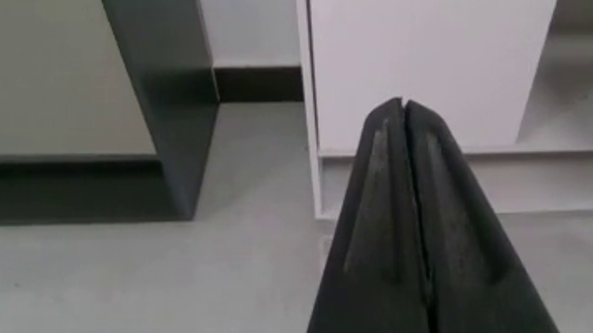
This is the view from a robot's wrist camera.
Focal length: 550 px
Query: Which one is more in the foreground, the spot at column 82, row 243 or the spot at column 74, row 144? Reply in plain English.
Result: The closer one is the spot at column 74, row 144.
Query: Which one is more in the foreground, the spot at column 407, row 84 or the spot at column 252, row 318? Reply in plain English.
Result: The closer one is the spot at column 407, row 84.
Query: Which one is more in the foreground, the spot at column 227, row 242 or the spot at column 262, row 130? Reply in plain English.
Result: The closer one is the spot at column 227, row 242.
